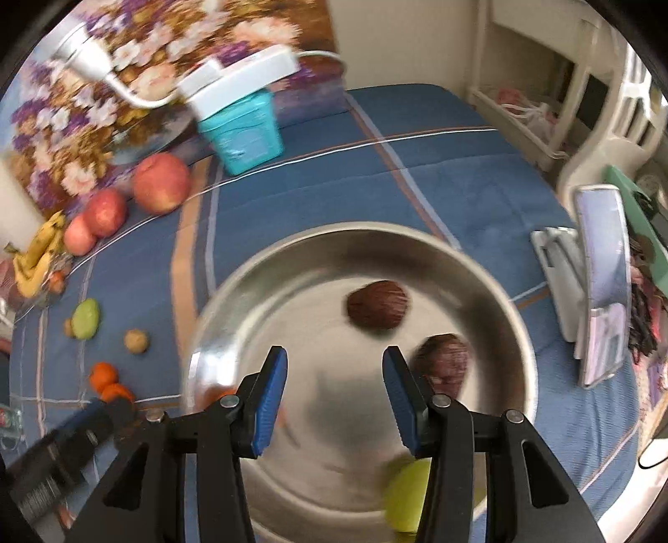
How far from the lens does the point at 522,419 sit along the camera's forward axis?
0.058 m

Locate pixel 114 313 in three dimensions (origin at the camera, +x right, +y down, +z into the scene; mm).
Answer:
(-252, 31, 215)

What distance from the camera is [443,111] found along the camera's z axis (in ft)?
0.935

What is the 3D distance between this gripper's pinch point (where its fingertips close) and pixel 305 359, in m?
0.055

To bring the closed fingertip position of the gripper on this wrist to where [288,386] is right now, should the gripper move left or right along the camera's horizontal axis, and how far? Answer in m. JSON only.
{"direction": "left", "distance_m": 0.033}

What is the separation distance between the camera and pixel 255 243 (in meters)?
0.214

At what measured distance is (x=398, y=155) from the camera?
0.247 m

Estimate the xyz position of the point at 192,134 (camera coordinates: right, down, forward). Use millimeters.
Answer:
(-193, -209, 269)

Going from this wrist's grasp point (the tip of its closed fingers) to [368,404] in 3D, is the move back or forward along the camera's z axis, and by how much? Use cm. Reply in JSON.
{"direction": "forward", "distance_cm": 3.1}

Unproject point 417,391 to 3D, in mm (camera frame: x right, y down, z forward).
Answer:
(30, 37, 81)

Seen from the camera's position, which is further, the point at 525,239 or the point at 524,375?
the point at 525,239

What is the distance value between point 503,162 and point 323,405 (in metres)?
0.322

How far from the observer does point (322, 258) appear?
0.188 m

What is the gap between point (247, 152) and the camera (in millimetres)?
247

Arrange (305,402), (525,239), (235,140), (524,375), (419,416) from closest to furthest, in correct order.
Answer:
1. (419,416)
2. (524,375)
3. (305,402)
4. (525,239)
5. (235,140)

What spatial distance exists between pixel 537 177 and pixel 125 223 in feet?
1.845

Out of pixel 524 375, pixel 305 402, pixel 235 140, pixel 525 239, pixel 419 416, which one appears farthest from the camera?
pixel 235 140

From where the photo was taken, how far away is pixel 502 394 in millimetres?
134

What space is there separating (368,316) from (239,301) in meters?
0.092

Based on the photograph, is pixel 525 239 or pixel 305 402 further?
pixel 525 239

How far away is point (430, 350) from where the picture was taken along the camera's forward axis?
0.142 m

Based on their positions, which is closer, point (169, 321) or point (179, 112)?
point (169, 321)

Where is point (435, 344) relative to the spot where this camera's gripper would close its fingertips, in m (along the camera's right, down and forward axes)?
(0.060, -0.002, 0.012)

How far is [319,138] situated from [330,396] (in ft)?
0.918

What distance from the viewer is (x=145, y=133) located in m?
0.236

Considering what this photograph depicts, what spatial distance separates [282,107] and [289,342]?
0.295 m

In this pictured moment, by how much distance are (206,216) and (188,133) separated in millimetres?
152
